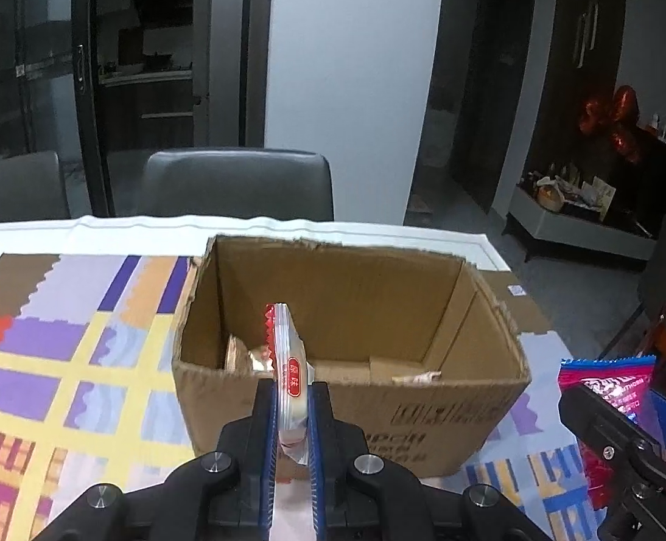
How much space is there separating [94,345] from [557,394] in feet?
1.906

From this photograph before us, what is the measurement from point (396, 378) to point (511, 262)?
211.9cm

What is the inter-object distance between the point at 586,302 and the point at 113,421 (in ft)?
8.142

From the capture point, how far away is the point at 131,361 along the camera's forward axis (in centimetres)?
36.3

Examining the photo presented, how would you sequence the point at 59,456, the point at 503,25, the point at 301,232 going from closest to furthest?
the point at 59,456, the point at 301,232, the point at 503,25

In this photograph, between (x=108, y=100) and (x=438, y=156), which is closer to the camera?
(x=108, y=100)

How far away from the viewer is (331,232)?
2.179ft

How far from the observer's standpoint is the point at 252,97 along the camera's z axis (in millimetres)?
1217

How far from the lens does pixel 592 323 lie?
1806 mm

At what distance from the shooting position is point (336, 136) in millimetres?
1340

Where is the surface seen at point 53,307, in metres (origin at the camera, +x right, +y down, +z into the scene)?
(-0.382, 0.045, 0.408)

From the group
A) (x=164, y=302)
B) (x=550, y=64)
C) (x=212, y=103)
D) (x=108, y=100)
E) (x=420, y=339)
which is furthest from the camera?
(x=108, y=100)

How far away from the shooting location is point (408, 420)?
22.7cm

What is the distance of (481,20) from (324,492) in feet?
12.090

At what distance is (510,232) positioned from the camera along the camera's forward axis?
2502 mm

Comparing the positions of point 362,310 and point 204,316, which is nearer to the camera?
point 204,316

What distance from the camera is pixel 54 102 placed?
3.811 feet

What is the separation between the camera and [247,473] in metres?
0.071

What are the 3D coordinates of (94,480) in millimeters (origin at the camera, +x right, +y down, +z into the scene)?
(-207, 184, 242)

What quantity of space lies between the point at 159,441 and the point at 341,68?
1.270m

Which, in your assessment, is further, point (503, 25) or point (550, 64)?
point (503, 25)

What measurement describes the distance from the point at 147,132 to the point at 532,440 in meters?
3.509

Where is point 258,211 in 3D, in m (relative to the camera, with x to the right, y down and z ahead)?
(-0.138, -0.112, 0.688)
